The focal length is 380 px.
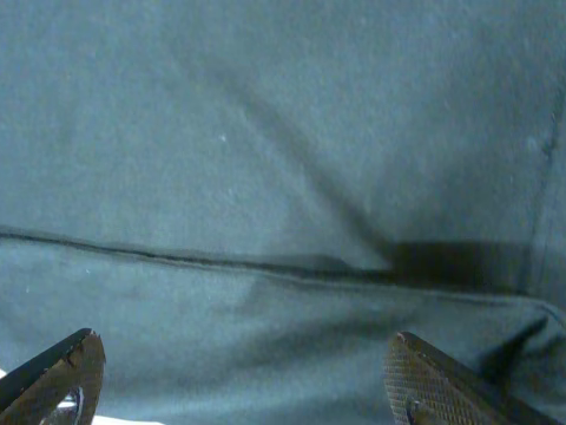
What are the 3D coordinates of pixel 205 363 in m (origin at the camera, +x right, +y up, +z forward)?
(-0.048, -0.093, 0.232)

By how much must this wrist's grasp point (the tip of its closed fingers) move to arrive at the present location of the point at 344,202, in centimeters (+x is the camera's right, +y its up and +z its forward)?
(4.0, 3.9, 9.5)

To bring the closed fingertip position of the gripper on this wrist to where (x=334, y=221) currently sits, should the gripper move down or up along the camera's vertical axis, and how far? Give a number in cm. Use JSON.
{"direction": "up", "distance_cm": 3.0}

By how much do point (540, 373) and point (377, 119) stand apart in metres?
0.132

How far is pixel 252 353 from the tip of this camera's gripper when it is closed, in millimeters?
135

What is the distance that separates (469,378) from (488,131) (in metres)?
0.125

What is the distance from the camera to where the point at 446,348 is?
18.8 cm

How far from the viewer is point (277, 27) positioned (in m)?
0.182

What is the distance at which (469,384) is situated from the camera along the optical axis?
0.069 metres

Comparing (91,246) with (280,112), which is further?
(91,246)

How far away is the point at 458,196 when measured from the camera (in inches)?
6.88

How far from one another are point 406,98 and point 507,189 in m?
0.057

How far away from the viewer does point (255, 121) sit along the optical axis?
0.636 ft

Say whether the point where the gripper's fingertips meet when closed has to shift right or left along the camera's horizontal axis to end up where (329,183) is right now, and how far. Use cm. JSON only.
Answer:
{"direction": "right", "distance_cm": 3.2}

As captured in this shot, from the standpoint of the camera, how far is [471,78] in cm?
16.5

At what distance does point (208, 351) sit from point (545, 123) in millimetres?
203

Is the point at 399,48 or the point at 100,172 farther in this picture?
the point at 100,172

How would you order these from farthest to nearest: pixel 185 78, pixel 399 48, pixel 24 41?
pixel 24 41
pixel 185 78
pixel 399 48

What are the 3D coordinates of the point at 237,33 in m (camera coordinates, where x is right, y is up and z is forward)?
(-0.023, 0.089, 0.188)

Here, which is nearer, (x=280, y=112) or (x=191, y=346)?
(x=280, y=112)

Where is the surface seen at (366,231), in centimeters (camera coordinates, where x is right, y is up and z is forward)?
(3.9, -0.9, 18.9)

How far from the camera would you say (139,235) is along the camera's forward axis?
0.228m

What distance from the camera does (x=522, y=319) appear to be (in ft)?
0.579

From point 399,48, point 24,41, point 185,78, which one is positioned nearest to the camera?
point 399,48

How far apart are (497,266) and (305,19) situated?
139mm

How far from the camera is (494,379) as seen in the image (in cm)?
18.6

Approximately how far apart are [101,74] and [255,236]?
131mm
